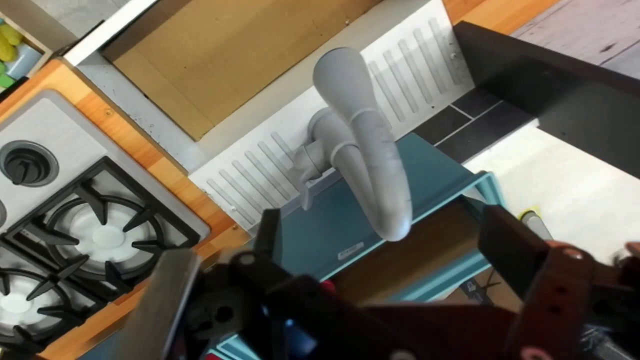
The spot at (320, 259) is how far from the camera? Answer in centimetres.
Around 31.9 centimetres.

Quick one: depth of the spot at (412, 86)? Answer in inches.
I'd say 16.4 inches.

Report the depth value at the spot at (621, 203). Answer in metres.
Approximately 1.748 metres.

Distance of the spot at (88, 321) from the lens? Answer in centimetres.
Maybe 45.9 centimetres.

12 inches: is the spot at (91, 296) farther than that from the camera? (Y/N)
Y.

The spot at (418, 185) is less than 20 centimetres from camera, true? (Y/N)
N.

